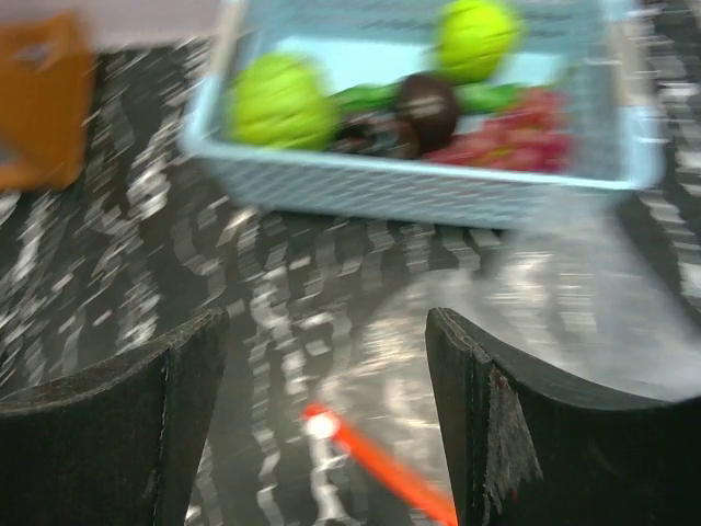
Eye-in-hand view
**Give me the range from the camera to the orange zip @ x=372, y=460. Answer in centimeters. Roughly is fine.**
27

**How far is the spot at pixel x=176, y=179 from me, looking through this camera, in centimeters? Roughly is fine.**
37

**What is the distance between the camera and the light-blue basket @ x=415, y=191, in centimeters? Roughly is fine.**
29

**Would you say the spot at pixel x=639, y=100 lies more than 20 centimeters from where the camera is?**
Yes.

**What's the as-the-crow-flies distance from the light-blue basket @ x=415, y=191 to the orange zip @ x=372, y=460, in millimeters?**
178

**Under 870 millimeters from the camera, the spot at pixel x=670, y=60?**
Yes.

